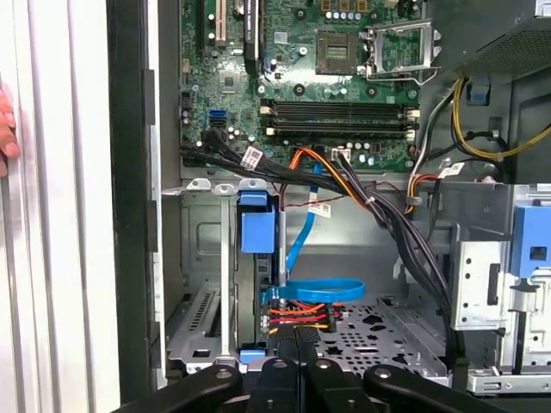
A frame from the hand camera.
Who is nearer to the camera, pixel 320,47 or the disk at pixel 256,230? Answer: The disk at pixel 256,230, by the look of it.
Measure the straight-line distance from pixel 510,348 to pixel 533,135. Answer: About 224 mm.
what is distance of pixel 533,135 to the camera Answer: Maybe 339 mm.
Which is further off, pixel 510,348 or pixel 398,335? Answer: Pixel 398,335 is more distant.
